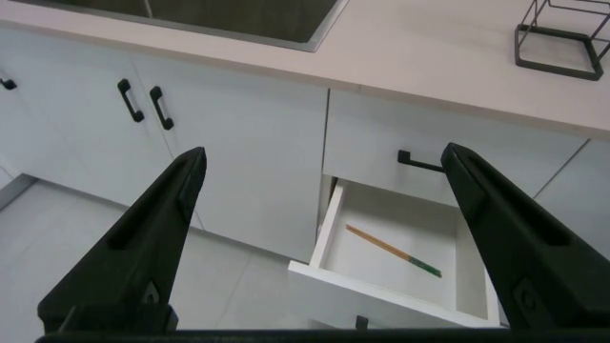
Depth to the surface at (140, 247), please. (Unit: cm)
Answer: 8.0cm.
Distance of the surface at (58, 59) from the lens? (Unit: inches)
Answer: 26.1in.
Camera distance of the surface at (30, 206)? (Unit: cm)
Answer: 119.7cm.
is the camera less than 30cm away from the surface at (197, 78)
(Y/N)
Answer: N.
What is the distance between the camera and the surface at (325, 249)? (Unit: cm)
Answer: 61.8cm.
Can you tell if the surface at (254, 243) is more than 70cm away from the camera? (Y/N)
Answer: Y.
